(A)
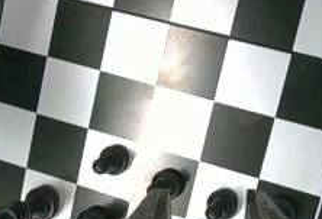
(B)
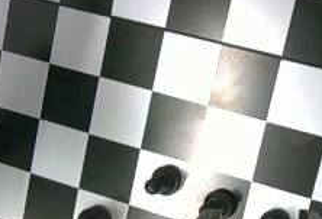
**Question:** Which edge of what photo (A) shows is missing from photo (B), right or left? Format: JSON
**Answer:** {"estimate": "right"}

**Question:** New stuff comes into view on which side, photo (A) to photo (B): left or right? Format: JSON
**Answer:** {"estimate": "left"}

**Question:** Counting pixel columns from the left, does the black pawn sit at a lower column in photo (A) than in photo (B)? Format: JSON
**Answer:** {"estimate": "yes"}

